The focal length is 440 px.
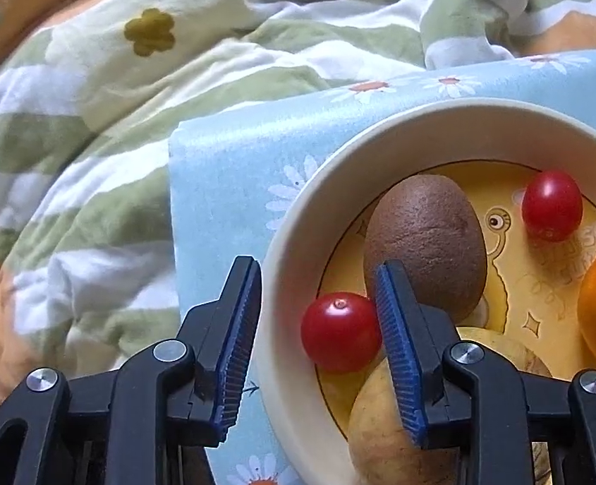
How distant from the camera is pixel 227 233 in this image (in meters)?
0.21

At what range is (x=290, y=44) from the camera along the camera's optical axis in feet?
1.54

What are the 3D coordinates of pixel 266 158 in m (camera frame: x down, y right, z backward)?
(-0.043, -0.016, -0.223)

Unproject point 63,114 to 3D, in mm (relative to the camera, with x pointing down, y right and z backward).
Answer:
(-139, -283, -449)

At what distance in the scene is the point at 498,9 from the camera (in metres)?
0.40

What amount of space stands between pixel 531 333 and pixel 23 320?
0.45 m

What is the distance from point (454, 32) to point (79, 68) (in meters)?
0.43

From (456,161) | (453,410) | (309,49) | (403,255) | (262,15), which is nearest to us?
(453,410)

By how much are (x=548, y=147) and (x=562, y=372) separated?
0.355 ft

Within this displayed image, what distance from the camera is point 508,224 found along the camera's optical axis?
190 millimetres

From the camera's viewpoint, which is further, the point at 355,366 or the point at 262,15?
the point at 262,15

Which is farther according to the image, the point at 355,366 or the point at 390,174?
the point at 390,174

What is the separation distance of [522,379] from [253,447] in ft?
0.43

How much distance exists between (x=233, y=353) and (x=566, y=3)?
2.178 feet

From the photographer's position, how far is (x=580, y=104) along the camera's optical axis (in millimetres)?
217

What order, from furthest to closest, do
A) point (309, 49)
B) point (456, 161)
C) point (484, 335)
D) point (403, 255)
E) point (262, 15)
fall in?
point (262, 15)
point (309, 49)
point (456, 161)
point (403, 255)
point (484, 335)

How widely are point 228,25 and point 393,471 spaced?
52.6 centimetres

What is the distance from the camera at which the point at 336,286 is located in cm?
18.6

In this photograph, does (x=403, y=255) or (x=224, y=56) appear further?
(x=224, y=56)

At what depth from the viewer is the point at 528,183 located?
0.19 meters

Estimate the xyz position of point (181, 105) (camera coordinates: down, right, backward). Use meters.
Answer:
(-0.150, -0.132, -0.459)

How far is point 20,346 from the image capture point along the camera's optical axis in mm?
385

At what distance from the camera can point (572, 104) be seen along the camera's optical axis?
0.22m
